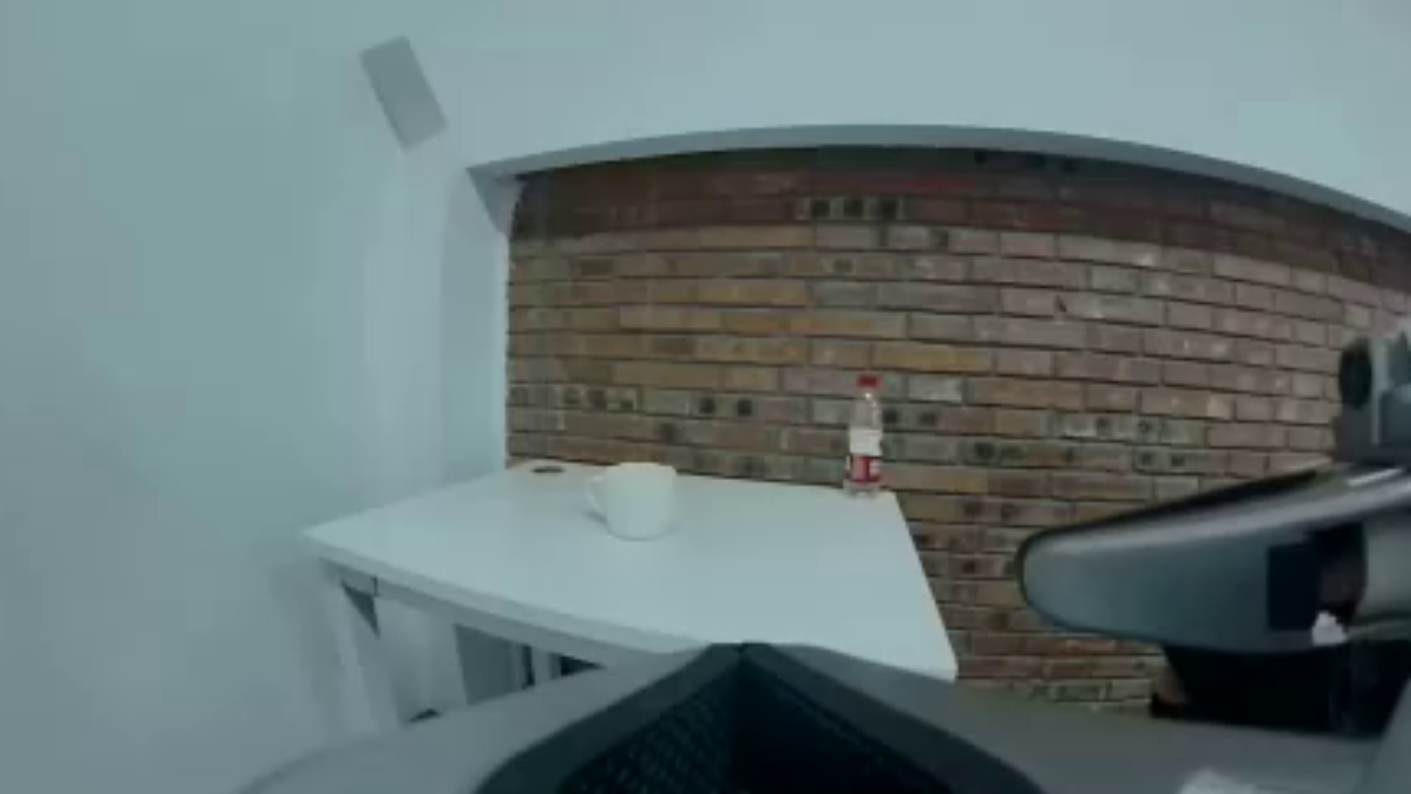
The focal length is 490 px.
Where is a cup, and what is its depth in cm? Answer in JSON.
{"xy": [631, 500], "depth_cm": 63.5}
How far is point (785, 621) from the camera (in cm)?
44.5
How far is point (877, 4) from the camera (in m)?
0.72
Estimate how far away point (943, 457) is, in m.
0.91
